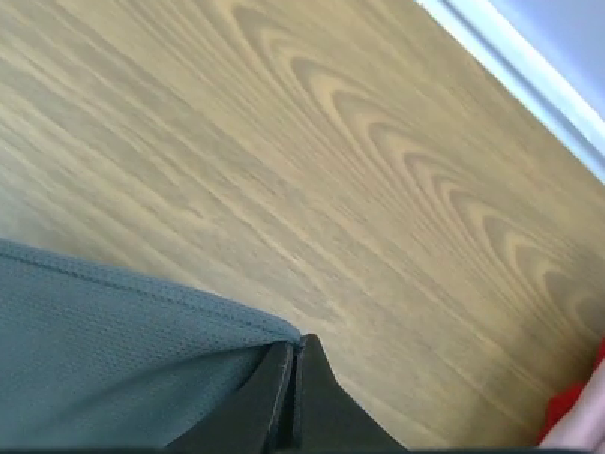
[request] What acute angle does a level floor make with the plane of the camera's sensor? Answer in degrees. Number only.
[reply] 21
